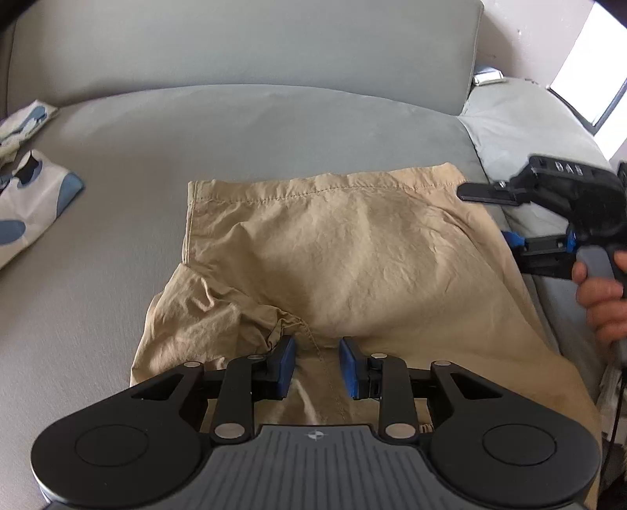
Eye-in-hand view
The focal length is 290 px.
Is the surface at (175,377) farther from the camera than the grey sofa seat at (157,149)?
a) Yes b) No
b) No
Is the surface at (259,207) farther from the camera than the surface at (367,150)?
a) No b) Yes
a) No
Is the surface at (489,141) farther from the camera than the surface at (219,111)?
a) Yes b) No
a) Yes
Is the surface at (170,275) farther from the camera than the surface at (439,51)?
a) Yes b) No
b) No
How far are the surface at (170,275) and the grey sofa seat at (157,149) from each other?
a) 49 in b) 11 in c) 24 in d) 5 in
d) 5 in
